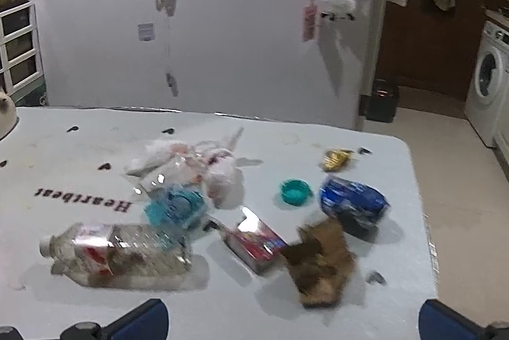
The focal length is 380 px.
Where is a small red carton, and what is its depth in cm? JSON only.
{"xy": [255, 243], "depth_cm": 51.6}
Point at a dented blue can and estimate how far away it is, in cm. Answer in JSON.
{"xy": [353, 201], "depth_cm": 55.1}
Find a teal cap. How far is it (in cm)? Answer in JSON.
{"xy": [295, 192], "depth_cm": 64.1}
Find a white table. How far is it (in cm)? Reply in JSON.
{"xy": [56, 147], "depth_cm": 72.6}
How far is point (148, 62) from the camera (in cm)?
107.7
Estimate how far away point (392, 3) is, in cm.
261.3
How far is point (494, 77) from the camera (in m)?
2.237
